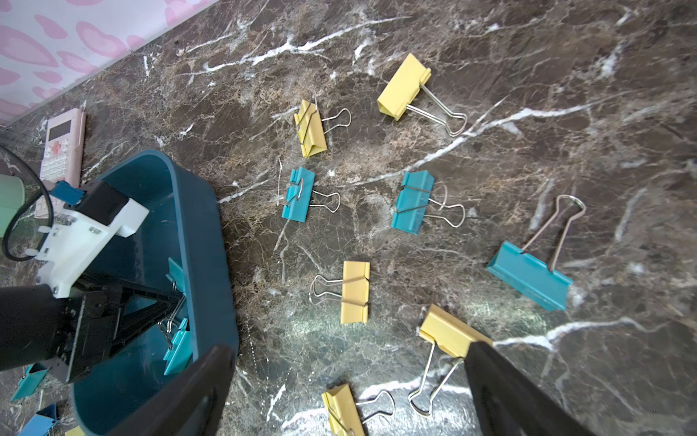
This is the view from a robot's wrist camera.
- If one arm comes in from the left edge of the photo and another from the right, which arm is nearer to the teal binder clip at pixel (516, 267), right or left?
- Right.
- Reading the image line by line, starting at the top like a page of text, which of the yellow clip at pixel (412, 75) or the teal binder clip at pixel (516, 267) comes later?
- The teal binder clip.
